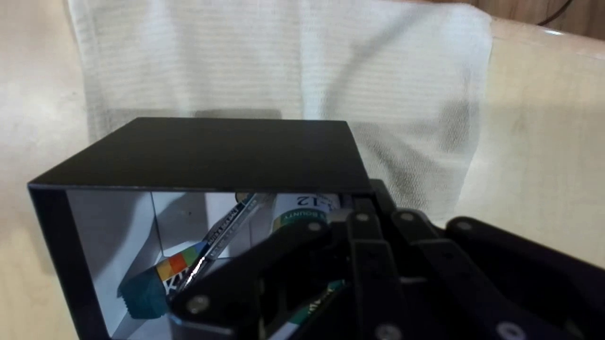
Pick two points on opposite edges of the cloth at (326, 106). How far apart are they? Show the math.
Actual size ≈ 34.9 cm
Edges: (85, 95), (479, 114)
Apparent size = √((479 − 85)² + (114 − 95)²) = 394 px
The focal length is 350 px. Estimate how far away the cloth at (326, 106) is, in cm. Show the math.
Distance = focal length × actual size / apparent size = 350 × 34.9 / 394 = 31.0 cm
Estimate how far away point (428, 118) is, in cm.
32.8
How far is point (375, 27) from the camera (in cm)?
30.9
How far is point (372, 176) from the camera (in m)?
0.332
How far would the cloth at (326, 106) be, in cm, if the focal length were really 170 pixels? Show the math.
Distance = focal length × actual size / apparent size = 170 × 34.9 / 394 = 15.1 cm
